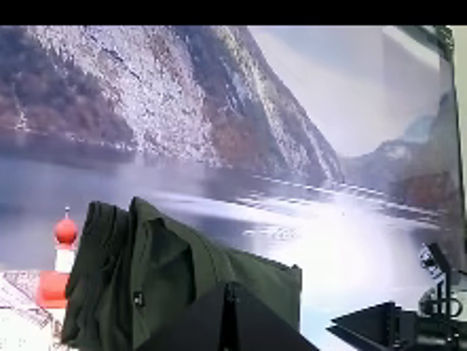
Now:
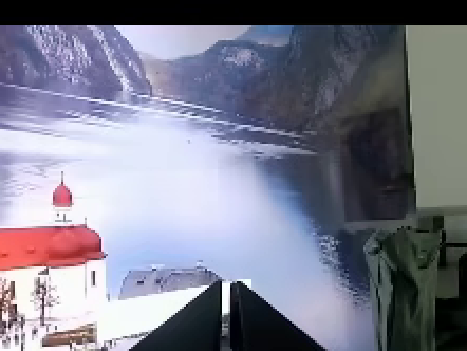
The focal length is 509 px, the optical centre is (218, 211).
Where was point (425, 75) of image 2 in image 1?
out of view
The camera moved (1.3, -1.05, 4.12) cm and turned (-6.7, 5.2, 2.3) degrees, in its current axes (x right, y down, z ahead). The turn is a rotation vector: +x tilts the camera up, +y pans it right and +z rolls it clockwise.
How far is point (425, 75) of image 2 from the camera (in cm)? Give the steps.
Same point in image 1: out of view, so can't triangulate
Estimated depth: about 103.9 cm
